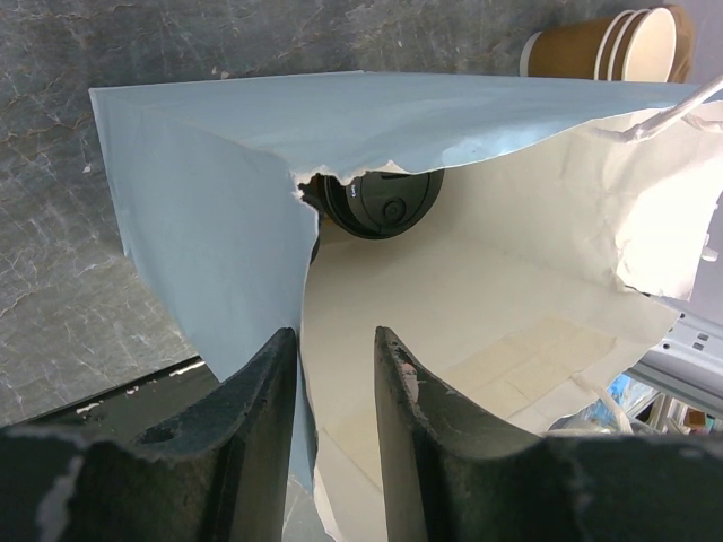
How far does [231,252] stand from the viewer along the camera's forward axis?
0.157m

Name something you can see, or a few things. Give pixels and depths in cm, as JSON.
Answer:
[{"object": "lidded coffee cup", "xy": [377, 201], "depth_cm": 30.5}]

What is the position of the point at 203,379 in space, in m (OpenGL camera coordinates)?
(-0.132, -0.091, -0.401)

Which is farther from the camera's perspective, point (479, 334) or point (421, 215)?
point (421, 215)

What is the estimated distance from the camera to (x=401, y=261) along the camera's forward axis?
0.328 m

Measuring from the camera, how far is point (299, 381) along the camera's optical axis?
0.414 ft

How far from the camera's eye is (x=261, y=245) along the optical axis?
0.135 meters

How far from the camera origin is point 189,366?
38.9 cm

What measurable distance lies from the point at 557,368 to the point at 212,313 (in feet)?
0.525

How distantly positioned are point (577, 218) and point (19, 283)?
13.30 inches

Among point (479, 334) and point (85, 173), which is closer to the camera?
point (479, 334)

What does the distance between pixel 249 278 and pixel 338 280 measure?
167 mm

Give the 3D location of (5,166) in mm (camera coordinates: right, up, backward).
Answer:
(-207, 61, -271)

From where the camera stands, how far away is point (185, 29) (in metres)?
0.309

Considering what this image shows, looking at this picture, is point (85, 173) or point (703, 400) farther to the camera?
point (703, 400)

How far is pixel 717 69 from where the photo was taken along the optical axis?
2.187ft

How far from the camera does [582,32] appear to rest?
18.47 inches

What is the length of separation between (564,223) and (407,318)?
106 mm
